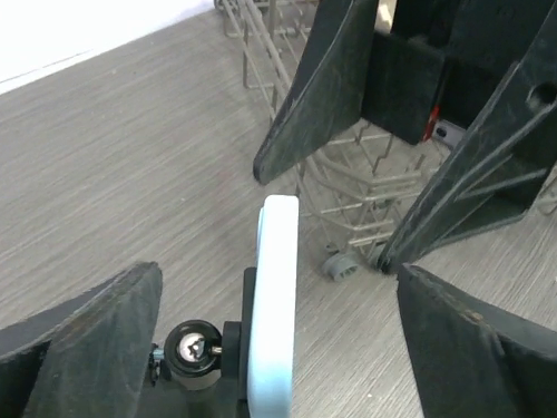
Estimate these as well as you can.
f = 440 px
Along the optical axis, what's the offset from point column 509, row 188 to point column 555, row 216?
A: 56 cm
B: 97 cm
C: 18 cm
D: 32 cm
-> D: 32 cm
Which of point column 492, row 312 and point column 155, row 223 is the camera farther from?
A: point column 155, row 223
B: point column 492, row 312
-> A: point column 155, row 223
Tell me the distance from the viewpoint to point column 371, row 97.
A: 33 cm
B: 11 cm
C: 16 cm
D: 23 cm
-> D: 23 cm
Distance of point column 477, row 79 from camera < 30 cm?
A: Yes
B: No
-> A: Yes
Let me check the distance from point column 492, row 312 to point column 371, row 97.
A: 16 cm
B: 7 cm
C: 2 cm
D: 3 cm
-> A: 16 cm
